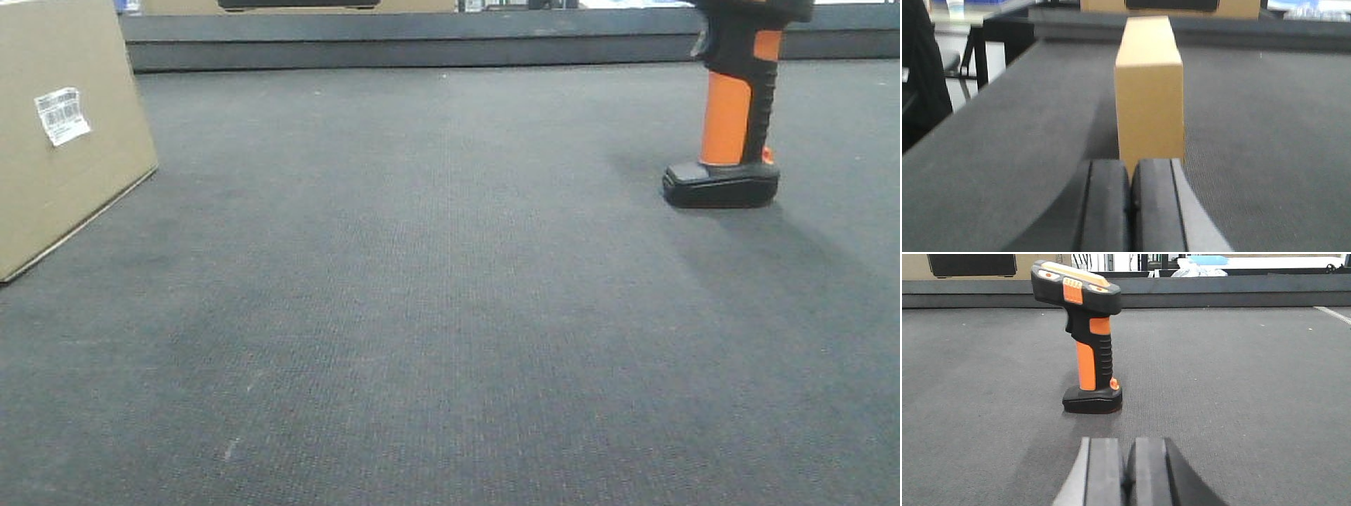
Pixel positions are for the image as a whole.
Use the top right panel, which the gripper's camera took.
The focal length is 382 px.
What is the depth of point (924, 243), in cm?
31.7
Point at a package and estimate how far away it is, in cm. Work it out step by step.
Pixel: (1148, 96)
Edges: (1115, 98), (1182, 96)
Apparent size = sqrt((1182 - 1115)^2 + (98 - 96)^2) = 67 px
Physical size: about 5.4 cm
Distance from the camera = focal length * physical size / apparent size = 382 * 5.4 / 67 = 30.8 cm
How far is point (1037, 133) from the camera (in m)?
0.510
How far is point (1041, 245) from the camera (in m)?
0.078
